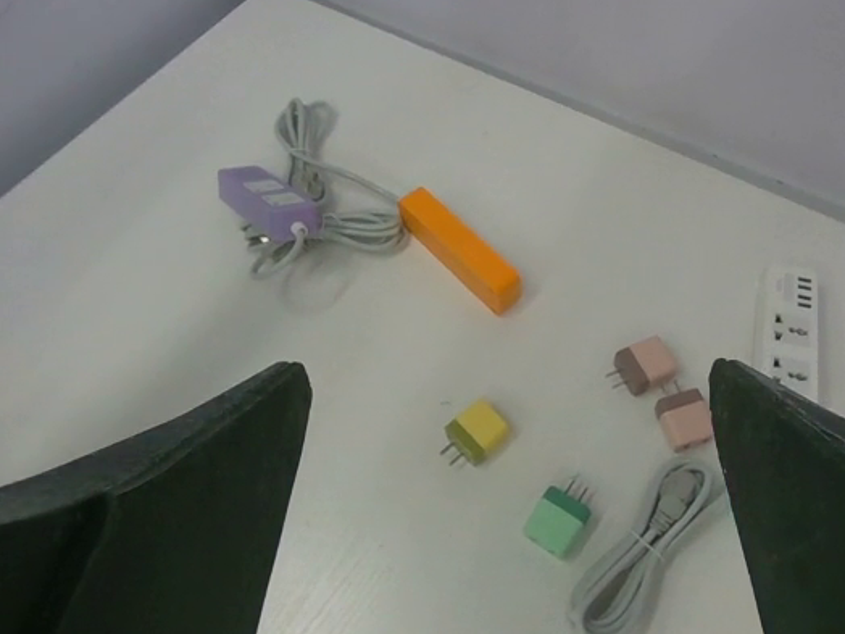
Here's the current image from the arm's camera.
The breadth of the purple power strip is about 54 mm.
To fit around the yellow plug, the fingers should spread 57 mm.
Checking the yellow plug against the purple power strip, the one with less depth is the yellow plug.
